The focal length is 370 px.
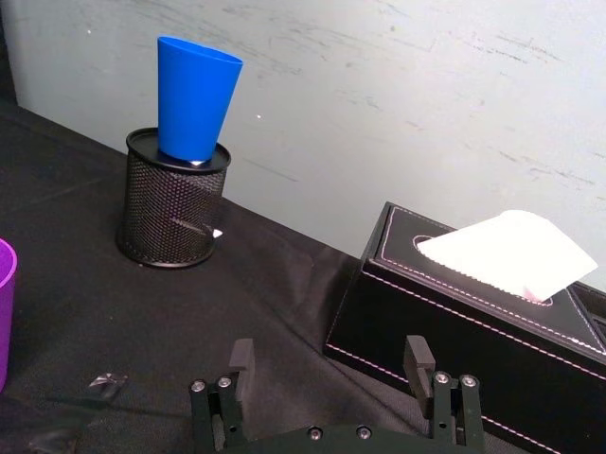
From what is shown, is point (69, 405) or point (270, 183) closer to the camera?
point (69, 405)

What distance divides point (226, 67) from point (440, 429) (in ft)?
0.815

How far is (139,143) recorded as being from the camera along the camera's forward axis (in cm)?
29.5

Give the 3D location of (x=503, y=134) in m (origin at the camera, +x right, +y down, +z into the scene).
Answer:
(0.308, -0.143, 0.568)

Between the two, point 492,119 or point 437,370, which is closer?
point 437,370

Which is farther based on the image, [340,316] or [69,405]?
[340,316]

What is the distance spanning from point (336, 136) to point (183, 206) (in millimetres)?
421

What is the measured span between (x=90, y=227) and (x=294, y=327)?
0.207 meters

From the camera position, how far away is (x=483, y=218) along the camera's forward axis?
626 mm

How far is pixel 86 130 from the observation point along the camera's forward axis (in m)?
0.855

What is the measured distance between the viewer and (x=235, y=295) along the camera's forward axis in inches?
12.58

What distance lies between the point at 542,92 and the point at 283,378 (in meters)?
0.540

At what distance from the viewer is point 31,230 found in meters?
0.313

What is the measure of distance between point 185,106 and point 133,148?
52 millimetres

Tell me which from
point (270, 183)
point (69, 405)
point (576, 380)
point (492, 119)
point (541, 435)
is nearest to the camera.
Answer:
point (69, 405)

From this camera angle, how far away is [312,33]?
0.609m

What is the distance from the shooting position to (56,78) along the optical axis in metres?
0.828

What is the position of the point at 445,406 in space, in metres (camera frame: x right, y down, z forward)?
(0.049, 0.062, 0.128)

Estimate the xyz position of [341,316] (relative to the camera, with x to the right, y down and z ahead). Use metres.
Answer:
(0.029, 0.066, 0.276)

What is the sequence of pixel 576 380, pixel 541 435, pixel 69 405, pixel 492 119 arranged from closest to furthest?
1. pixel 69 405
2. pixel 576 380
3. pixel 541 435
4. pixel 492 119

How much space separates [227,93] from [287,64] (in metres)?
0.408

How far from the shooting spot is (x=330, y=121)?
0.653 m

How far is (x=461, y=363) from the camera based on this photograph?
0.857 feet
